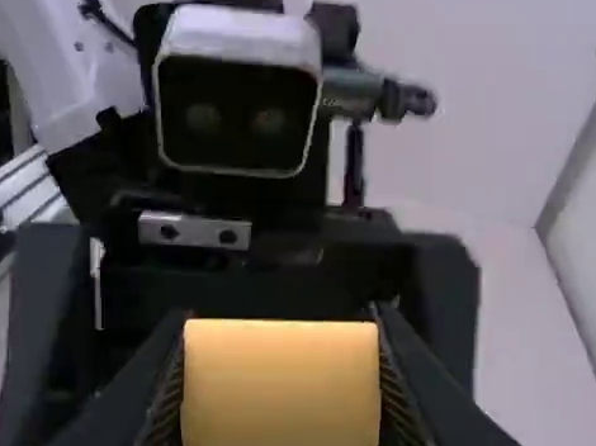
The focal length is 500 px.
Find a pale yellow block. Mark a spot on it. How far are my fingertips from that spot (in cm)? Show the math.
Where the fingertips would meet: pixel (287, 333), depth ≈ 9.5 cm
Pale yellow block: pixel (270, 385), depth ≈ 7.4 cm
Forward = object depth - fingertip depth = 7.4 - 9.5 = -2.1 cm
Right of the fingertips ≈ -0.3 cm
Down from the fingertips ≈ 0.0 cm
Total distance = √(forward² + right² + down²) = √((-2.1)² + (-0.3)² + 0.0²) = 2.1 cm
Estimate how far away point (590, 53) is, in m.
0.716
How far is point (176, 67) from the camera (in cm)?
11.8
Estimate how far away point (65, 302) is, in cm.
12.6
